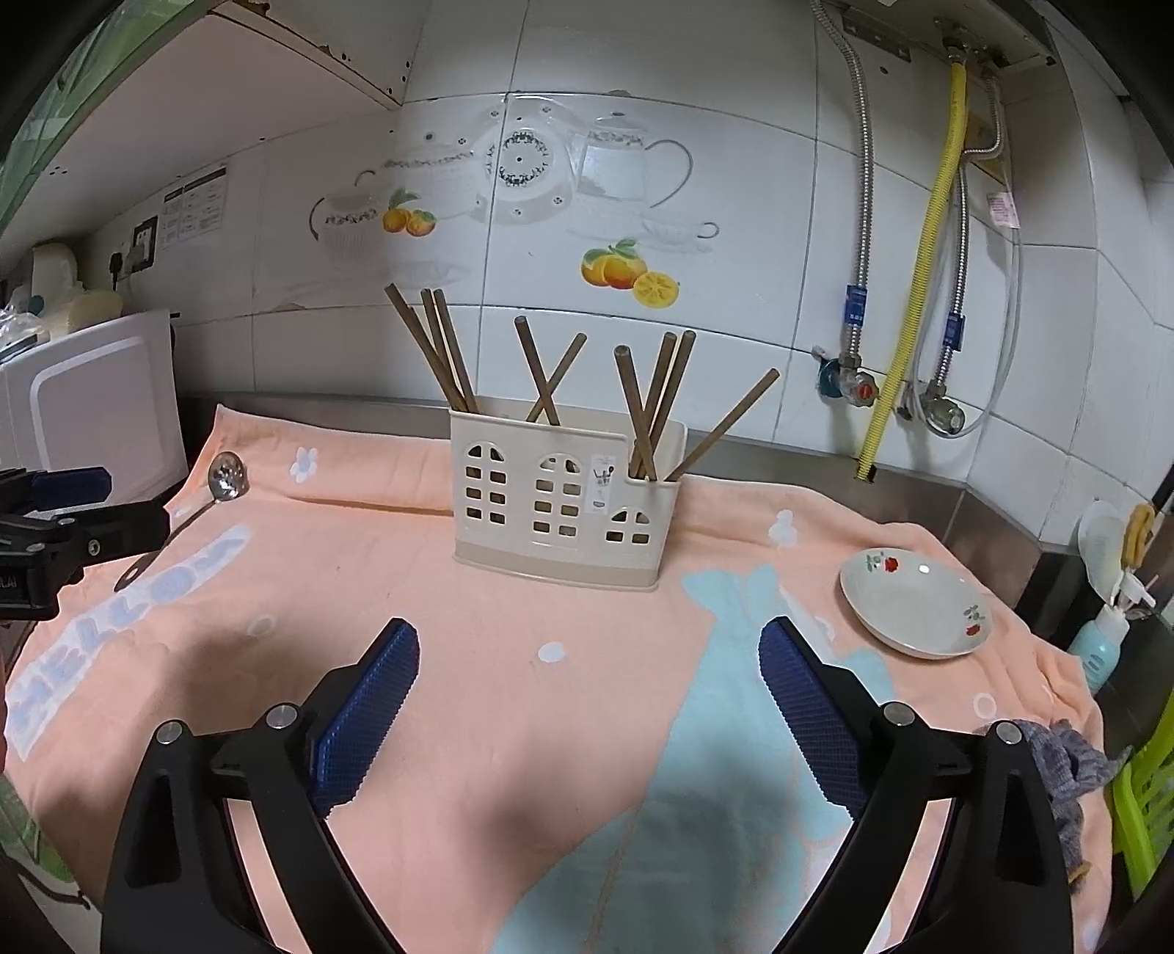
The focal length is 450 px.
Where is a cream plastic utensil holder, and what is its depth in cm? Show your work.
Pixel: (548, 501)
Edges: (452, 478), (672, 509)
Size in the image = √((672 - 452)² + (509 - 478)²) = 222 px
Actual size ≈ 18.8 cm
Distance = focal length × actual size / size in the image = 450 × 18.8 / 222 = 38.1 cm
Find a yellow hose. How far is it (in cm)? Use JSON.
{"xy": [902, 365], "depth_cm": 39.8}
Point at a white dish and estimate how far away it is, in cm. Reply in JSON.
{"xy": [910, 601], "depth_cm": 38.5}
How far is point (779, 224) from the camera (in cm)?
37.3
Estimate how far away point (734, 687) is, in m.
0.301
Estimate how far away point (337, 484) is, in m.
0.466
